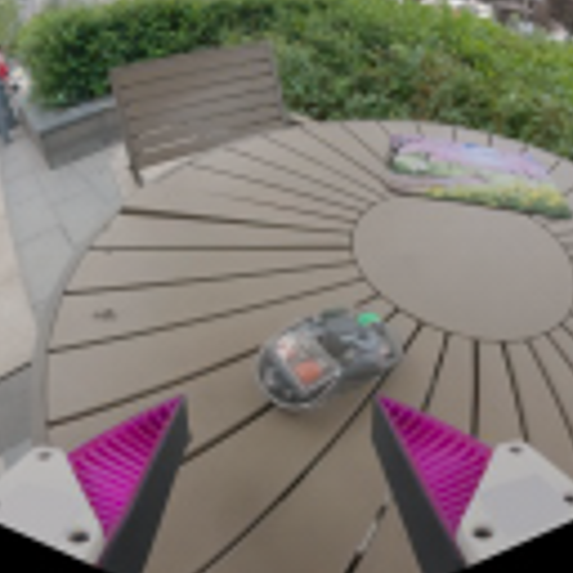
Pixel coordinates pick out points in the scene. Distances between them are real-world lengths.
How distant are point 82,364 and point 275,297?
0.169 m

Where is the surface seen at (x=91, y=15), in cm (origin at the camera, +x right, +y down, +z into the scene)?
(-164.4, -222.6, 237.5)

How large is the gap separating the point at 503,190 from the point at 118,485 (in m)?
0.533

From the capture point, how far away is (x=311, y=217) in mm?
426

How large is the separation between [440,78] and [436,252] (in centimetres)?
187.9

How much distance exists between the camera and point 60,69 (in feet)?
8.137

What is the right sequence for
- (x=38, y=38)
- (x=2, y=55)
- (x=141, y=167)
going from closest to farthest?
(x=141, y=167) < (x=38, y=38) < (x=2, y=55)

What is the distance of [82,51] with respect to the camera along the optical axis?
251.6 cm

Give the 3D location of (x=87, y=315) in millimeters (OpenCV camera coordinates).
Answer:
(-177, 29, 317)

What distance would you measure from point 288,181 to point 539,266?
0.320m

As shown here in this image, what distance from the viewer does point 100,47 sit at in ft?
8.425

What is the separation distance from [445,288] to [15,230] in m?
2.461

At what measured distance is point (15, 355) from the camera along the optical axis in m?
1.269

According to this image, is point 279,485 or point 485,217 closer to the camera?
point 279,485

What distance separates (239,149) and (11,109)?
4.965 meters

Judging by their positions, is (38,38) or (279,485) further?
(38,38)

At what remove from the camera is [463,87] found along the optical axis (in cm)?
169.9

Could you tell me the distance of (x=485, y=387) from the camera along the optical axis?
24.8 cm

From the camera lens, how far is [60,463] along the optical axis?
0.090 m

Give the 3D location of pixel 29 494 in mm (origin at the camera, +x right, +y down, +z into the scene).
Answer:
(-65, 55, 72)

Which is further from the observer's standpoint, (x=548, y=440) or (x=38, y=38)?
(x=38, y=38)

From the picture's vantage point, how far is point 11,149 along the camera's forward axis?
3.211 m

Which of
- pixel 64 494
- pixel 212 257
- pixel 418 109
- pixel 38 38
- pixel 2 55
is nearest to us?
pixel 64 494
